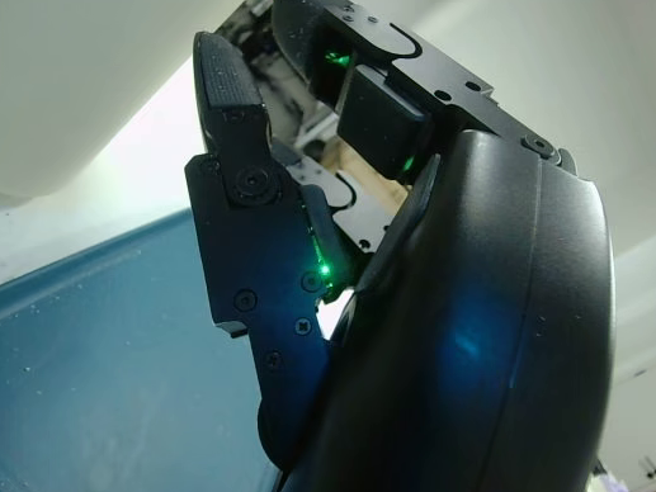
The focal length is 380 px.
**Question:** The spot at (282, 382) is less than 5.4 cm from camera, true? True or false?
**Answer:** false

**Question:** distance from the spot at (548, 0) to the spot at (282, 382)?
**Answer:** The distance of the spot at (548, 0) from the spot at (282, 382) is about 419.9 cm.

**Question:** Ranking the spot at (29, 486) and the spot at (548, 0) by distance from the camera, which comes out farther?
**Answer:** Measured from the camera, the farther of the spot at (29, 486) and the spot at (548, 0) is the spot at (548, 0).

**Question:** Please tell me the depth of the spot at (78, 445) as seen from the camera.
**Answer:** The z-distance from the camera to the spot at (78, 445) is 16.0 cm.

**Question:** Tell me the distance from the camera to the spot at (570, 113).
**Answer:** Seen from the camera, the spot at (570, 113) lies at a depth of 337.9 cm.

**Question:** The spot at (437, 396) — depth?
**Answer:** In this image, the depth of the spot at (437, 396) is roughly 5.4 cm.

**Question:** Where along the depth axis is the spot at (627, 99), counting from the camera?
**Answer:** From the viewpoint of this photo, the spot at (627, 99) is 325.9 cm away.

